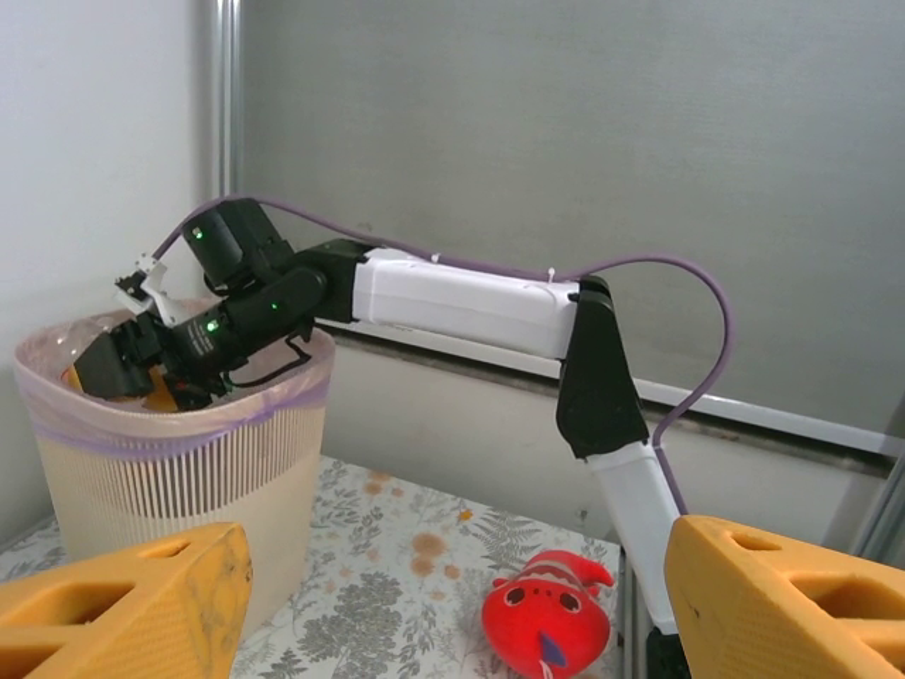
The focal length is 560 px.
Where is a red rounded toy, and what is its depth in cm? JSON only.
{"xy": [545, 621], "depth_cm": 55.0}
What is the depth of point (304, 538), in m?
0.640
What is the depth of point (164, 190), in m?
0.829
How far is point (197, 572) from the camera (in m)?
0.077
